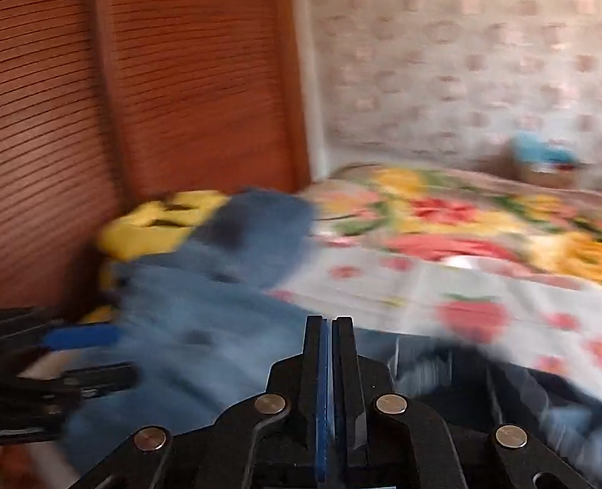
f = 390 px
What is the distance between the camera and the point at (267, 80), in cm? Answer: Approximately 137 centimetres.
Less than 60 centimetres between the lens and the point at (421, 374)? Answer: Yes.
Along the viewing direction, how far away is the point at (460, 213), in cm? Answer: Approximately 125 centimetres.
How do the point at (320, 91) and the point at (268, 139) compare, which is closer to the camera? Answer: The point at (268, 139).
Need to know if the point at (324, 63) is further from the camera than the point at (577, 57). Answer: Yes.
